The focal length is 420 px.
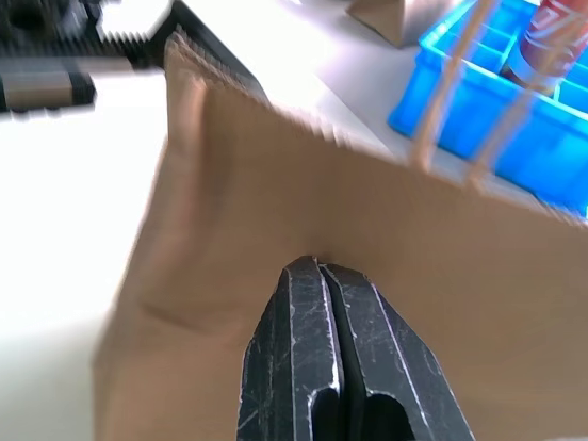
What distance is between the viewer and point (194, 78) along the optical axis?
3.63 inches

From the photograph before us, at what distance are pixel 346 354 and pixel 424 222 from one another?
0.037m

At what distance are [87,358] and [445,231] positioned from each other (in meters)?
0.161

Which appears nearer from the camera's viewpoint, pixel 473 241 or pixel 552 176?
pixel 473 241

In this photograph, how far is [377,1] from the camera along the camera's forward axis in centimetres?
51.0

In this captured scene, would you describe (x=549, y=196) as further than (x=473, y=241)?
Yes

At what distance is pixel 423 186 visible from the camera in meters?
0.087

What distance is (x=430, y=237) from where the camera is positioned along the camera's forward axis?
0.089m

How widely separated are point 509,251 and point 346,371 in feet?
0.162

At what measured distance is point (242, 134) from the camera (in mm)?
95

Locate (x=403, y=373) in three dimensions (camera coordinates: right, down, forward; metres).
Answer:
(0.016, 0.022, 0.061)

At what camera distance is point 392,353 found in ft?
0.208

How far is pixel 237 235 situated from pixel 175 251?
0.017 meters

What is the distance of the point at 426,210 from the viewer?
0.289 ft

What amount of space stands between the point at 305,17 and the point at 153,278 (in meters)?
0.501

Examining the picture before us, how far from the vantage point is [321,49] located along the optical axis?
0.474m

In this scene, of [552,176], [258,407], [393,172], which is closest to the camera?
[258,407]

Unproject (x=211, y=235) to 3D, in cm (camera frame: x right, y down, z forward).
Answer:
(-2.0, 0.4, 10.3)

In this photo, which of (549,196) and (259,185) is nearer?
(259,185)

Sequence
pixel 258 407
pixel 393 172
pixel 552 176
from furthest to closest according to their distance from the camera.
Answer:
pixel 552 176
pixel 393 172
pixel 258 407

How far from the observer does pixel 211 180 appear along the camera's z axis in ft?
0.326

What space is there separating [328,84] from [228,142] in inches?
13.86

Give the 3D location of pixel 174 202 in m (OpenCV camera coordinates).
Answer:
(-0.029, -0.004, 0.101)
